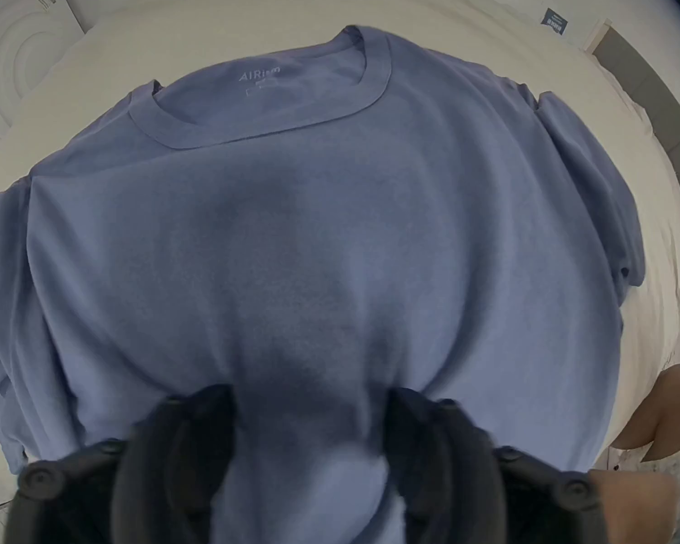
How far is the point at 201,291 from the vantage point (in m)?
0.137

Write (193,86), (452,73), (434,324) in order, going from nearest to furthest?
(434,324) < (193,86) < (452,73)

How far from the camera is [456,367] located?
0.146 m

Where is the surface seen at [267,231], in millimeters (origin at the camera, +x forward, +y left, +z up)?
(153, 44, 25)

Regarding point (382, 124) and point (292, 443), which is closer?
point (292, 443)

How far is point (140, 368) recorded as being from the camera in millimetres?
120

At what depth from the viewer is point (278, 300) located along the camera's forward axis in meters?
0.141

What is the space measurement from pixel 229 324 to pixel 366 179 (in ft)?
0.420

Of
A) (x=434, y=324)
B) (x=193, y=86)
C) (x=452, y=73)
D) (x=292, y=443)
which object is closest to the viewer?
(x=292, y=443)

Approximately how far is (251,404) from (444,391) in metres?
0.116

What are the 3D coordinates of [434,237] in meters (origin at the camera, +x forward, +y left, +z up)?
(0.168, -0.064, 0.024)

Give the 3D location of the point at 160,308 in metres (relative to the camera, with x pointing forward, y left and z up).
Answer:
(0.131, 0.110, -0.022)

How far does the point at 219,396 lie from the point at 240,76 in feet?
0.839

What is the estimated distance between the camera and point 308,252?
0.501 feet

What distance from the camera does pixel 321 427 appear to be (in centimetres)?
12.6

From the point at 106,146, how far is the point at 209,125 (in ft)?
0.344

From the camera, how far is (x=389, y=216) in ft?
0.548

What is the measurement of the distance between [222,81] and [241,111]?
2.08 inches

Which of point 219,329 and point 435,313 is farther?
point 435,313

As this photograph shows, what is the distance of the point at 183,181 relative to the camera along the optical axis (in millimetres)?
152

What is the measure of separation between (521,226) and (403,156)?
0.374ft

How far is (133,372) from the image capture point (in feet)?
0.389
